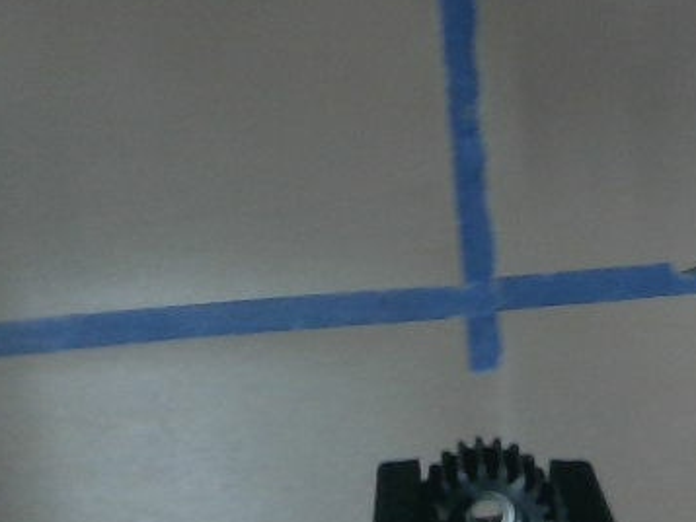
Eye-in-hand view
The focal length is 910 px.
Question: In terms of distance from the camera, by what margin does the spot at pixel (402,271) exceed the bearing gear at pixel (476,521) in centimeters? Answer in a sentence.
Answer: Depth-wise, the spot at pixel (402,271) exceeds the bearing gear at pixel (476,521) by 10.9 centimetres.

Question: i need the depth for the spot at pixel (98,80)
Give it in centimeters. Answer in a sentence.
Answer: Looking through the camera, the spot at pixel (98,80) is about 24.6 centimetres away.

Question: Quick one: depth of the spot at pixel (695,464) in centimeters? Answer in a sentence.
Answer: Looking through the camera, the spot at pixel (695,464) is about 26.5 centimetres away.

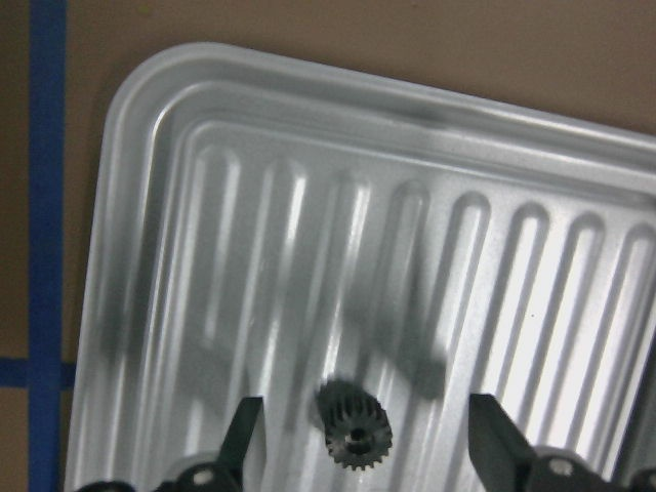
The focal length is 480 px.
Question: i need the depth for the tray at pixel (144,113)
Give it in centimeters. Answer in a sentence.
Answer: Looking through the camera, the tray at pixel (144,113) is about 13.6 centimetres away.

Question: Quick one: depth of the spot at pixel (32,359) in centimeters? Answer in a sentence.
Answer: Looking through the camera, the spot at pixel (32,359) is about 14.9 centimetres away.

